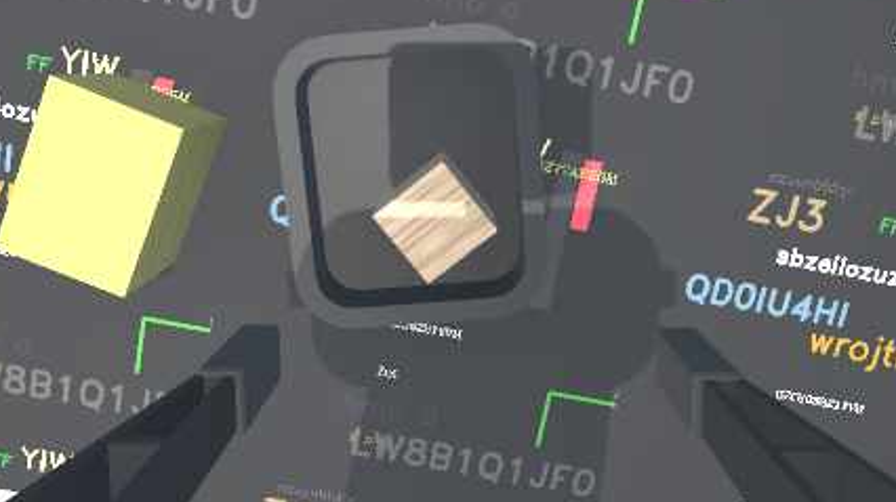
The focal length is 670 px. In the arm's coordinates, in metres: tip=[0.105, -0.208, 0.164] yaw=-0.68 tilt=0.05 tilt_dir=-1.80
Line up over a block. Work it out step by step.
Block: pixel (436, 217)
Where the gripper would land: (460, 231)
Offset right in the picture ~ -0.008 m
Offset up in the picture ~ 0.005 m
Picture right, in the arm's axes = (cos(yaw), sin(yaw)) = (cos(-0.68), sin(-0.68)) = (0.778, -0.629)
Picture up, in the arm's axes = (-sin(yaw), cos(yaw)) = (0.629, 0.778)
Move = offset right * picture right + offset up * picture up = -0.008 * (0.778, -0.629) + 0.005 * (0.629, 0.778) = (-0.003, 0.009) m
Goal = tip + move = (0.105, -0.208) + (-0.003, 0.009) = (0.102, -0.199) m
Distance to move = sqrt((-0.003)**2 + 0.009**2) = 0.009 m
Already lined up (within 0.02 m)? 0.009 < 0.02, so yes
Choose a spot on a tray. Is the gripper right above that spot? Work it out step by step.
Tray: pixel (383, 143)
Where the gripper would land: (460, 231)
Offset right in the picture ~ -0.029 m
Offset up in the picture ~ 0.028 m
Picture right, in the arm's axes = (cos(yaw), sin(yaw)) = (cos(-0.68), sin(-0.68)) = (0.778, -0.629)
Picture up, in the arm's axes = (-sin(yaw), cos(yaw)) = (0.629, 0.778)
Move = offset right * picture right + offset up * picture up = -0.029 * (0.778, -0.629) + 0.028 * (0.629, 0.778) = (-0.005, 0.040) m
Goal = tip + move = (0.105, -0.208) + (-0.005, 0.040) = (0.100, -0.168) m
Distance to move = sqrt((-0.005)**2 + 0.040**2) = 0.040 m
Lined up (within 0.02 m)? 0.040 >= 0.02, so no
